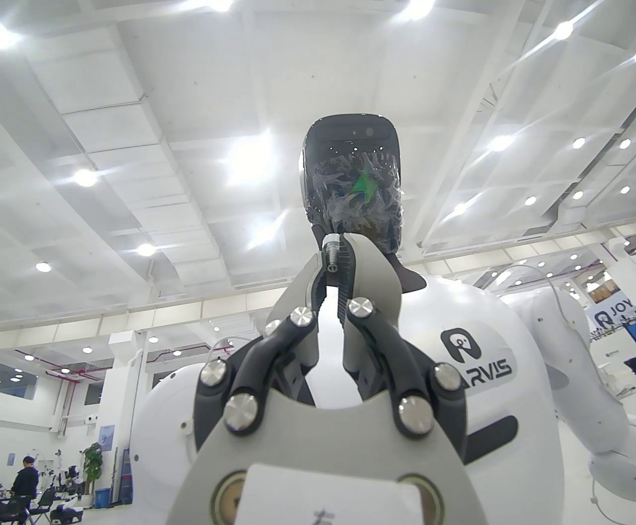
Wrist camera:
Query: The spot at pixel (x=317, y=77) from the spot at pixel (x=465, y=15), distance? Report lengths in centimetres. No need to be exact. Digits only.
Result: 193
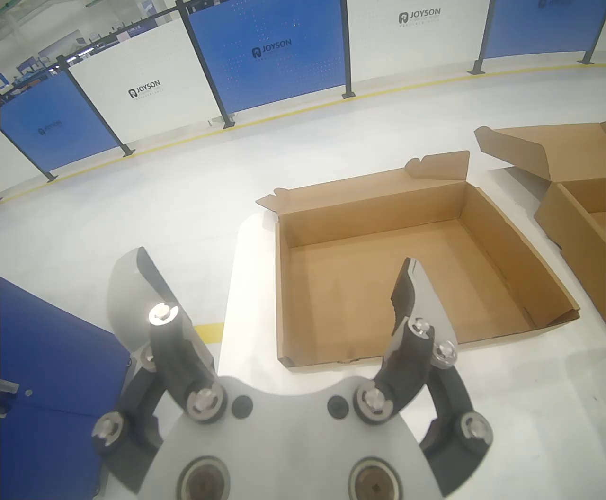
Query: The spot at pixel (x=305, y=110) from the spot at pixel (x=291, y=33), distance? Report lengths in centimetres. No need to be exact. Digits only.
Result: 77
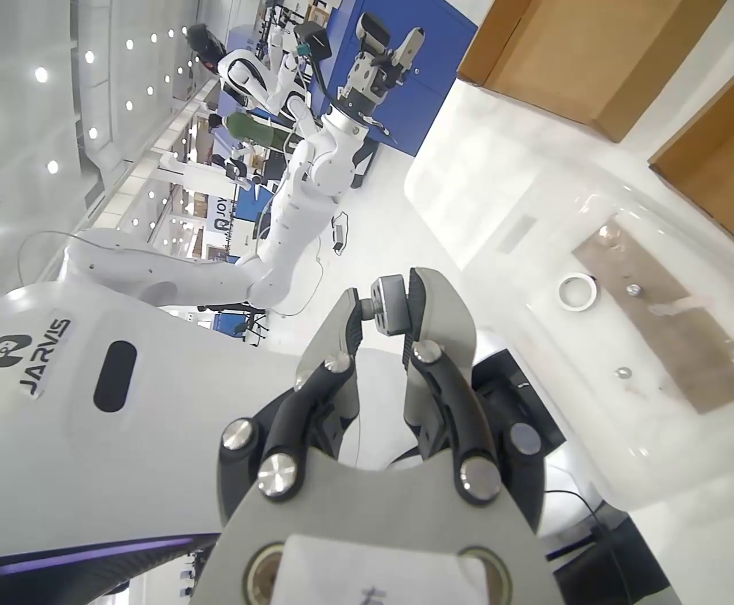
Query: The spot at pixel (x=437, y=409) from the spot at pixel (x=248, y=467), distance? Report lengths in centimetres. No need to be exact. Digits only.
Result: 5
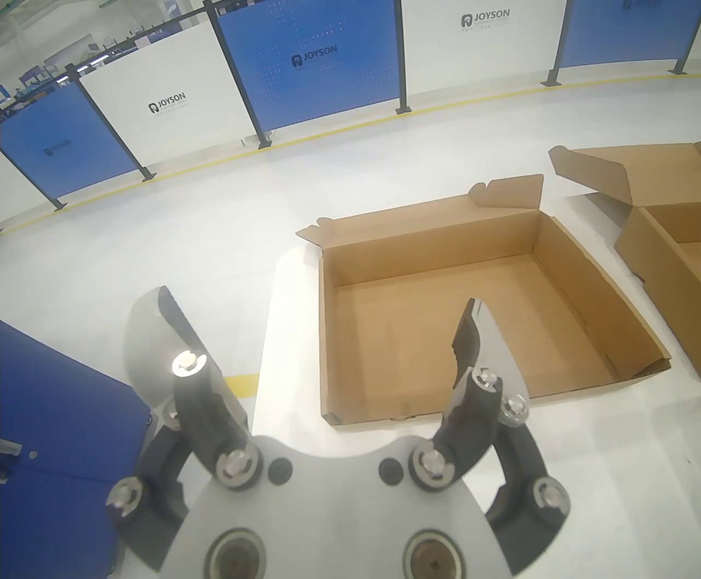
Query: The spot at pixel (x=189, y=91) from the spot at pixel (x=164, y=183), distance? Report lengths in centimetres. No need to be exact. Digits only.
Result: 104
